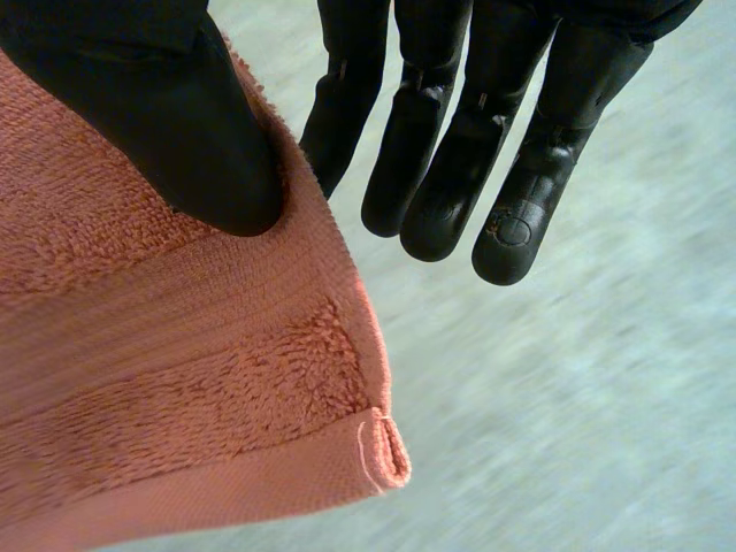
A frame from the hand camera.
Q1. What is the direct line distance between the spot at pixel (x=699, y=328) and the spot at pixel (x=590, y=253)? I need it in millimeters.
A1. 163 millimeters

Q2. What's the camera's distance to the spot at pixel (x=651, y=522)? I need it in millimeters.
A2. 536 millimeters

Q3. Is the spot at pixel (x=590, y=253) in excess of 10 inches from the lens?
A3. yes

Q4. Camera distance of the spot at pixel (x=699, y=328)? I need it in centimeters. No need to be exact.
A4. 54 centimeters

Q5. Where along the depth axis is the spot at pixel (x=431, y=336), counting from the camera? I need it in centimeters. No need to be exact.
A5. 52 centimeters

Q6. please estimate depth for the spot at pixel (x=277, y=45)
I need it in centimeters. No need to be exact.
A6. 53 centimeters

